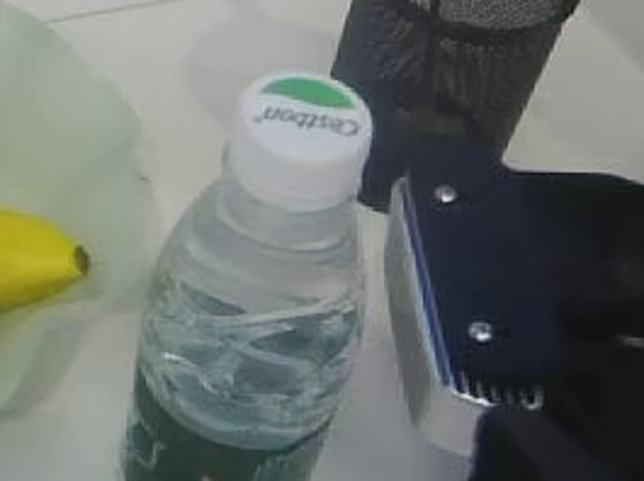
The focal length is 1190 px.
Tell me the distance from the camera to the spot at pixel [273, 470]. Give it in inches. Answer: 13.2 inches
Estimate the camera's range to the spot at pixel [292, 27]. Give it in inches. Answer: 23.1 inches
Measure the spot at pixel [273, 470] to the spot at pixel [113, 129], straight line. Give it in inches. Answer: 6.4 inches
